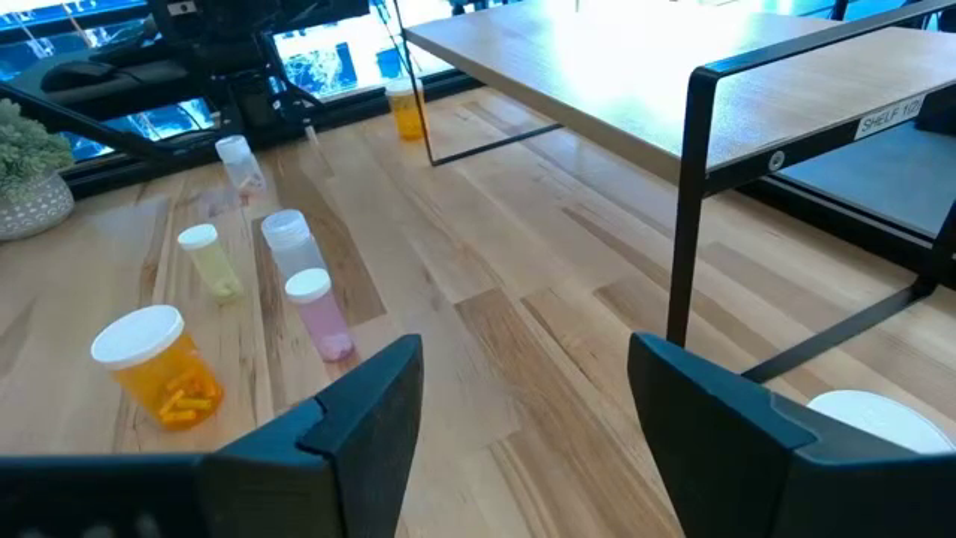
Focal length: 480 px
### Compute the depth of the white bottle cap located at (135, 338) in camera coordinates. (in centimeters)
26.4

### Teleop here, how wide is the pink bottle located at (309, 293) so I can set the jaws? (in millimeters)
23

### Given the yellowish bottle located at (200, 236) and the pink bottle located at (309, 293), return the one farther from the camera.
yellowish bottle

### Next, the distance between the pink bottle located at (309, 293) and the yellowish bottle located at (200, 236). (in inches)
5.5

